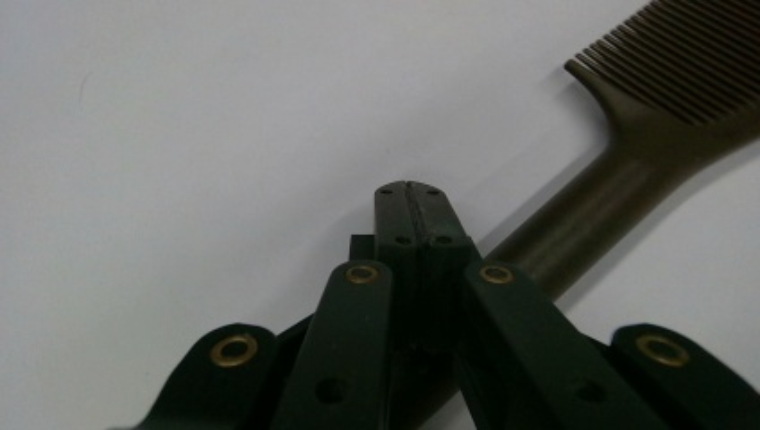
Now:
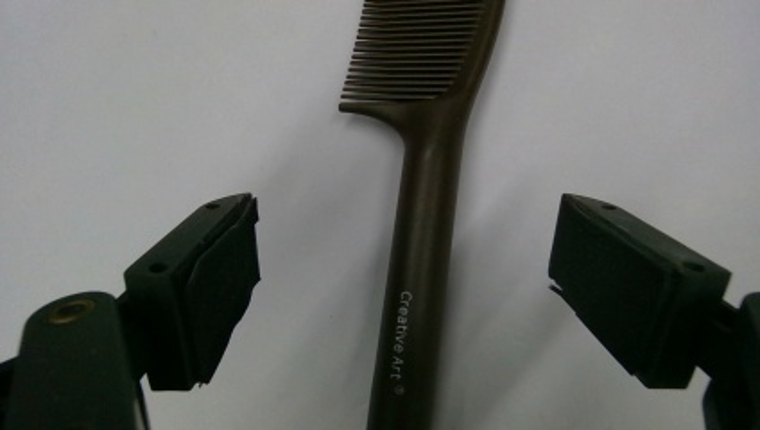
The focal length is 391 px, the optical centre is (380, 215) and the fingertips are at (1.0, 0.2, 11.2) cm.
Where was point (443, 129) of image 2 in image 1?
[665, 154]
